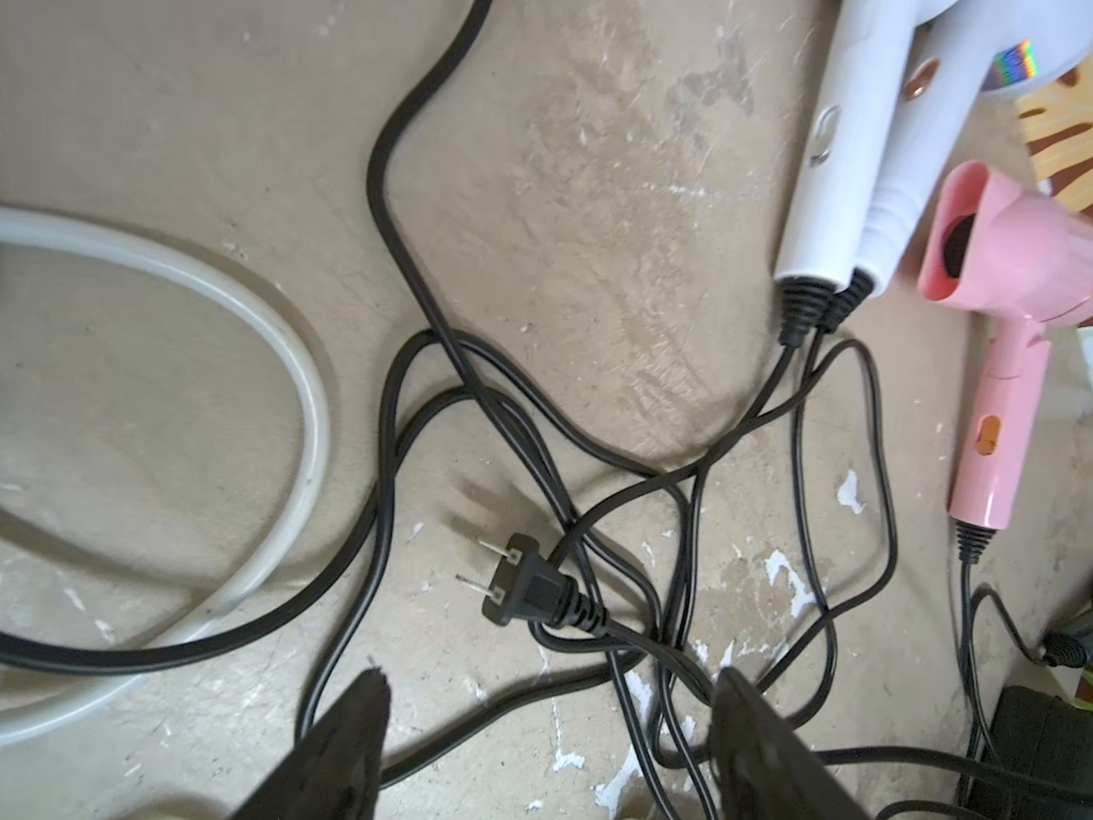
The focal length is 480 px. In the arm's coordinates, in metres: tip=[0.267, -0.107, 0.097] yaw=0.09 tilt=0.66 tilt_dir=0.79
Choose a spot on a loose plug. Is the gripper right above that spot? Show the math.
Loose plug: pixel (527, 592)
Where the gripper would land: (430, 566)
Gap right in the image ≈ 0.024 m
Gap up in the image ≈ -0.004 m
Image right, in the arm's axes = (cos(yaw), sin(yaw)) = (cos(0.09), sin(0.09)) = (0.996, 0.090)
Image up, in the arm's axes = (-sin(yaw), cos(yaw)) = (-0.090, 0.996)
Move = gap right * image right + gap up * image up = 0.024 * (0.996, 0.090) + (-0.004) * (-0.090, 0.996) = (0.024, -0.002) m
Goal = tip + move = (0.267, -0.107) + (0.024, -0.002) = (0.291, -0.109) m
Length of the move = sqrt(0.024^2 + (-0.002)^2) = 0.024 m
Lined up (within 0.02 m)? 0.024 >= 0.02, so no
